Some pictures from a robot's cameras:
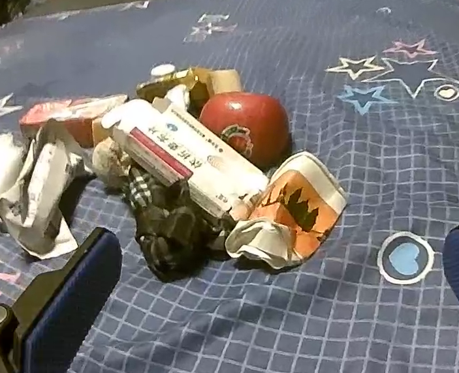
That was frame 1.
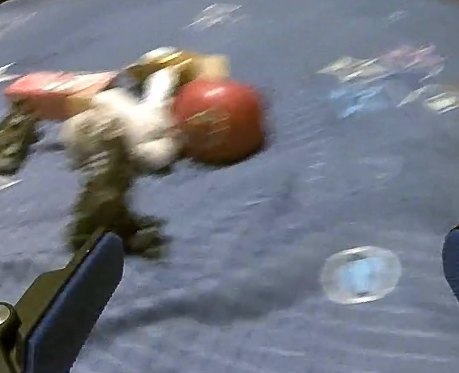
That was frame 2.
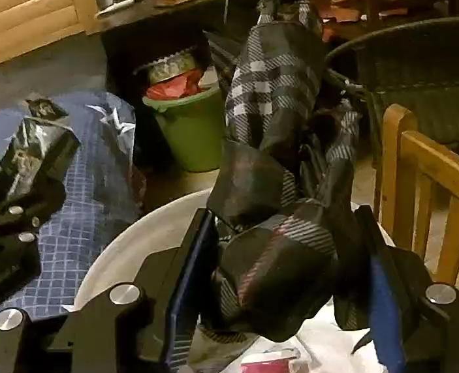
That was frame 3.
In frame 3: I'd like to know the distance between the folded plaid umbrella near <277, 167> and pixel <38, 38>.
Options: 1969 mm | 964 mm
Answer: 1969 mm
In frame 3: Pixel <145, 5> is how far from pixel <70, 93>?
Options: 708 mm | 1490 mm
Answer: 708 mm
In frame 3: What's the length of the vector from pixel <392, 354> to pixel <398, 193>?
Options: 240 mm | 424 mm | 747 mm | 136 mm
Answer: 424 mm
